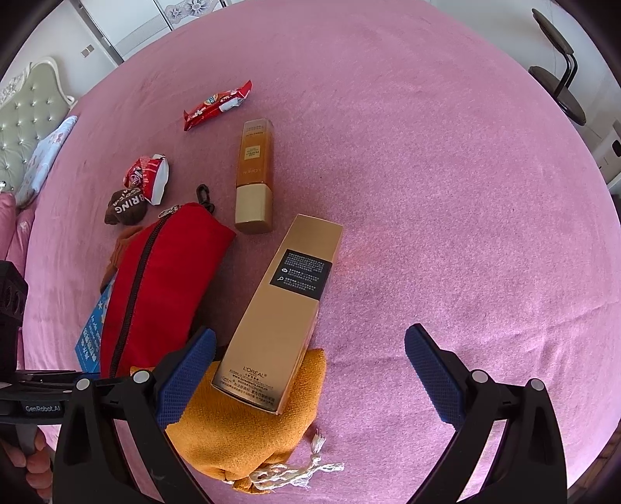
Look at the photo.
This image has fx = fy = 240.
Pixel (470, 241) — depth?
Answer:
Approximately 6.6 inches.
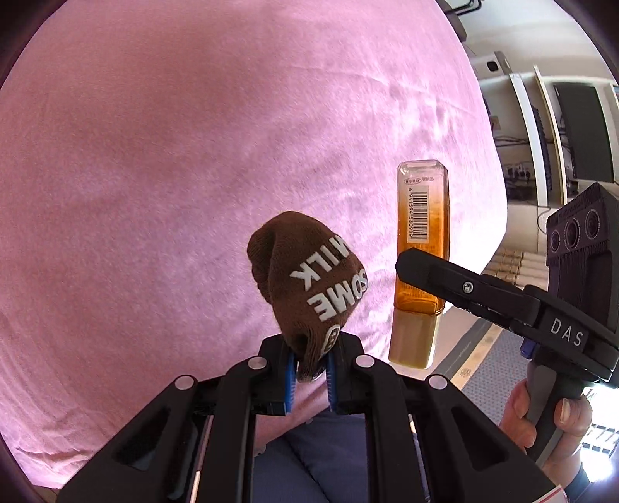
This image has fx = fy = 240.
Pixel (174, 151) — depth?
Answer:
Approximately 5.7 inches.
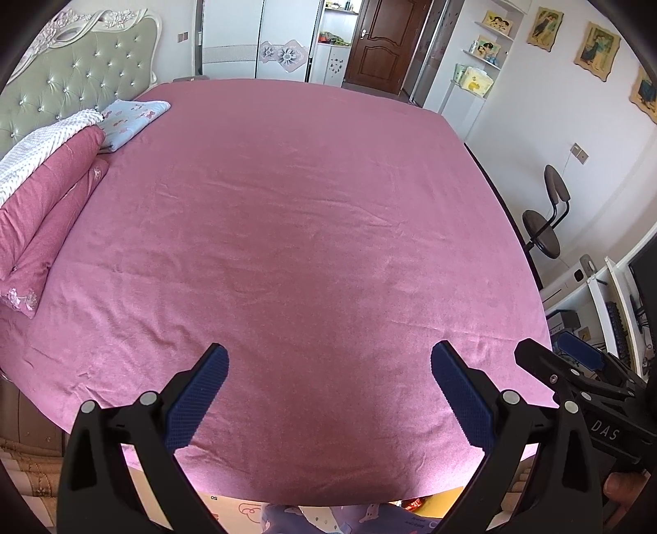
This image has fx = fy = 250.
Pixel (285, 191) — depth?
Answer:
Approximately 27.2 inches.
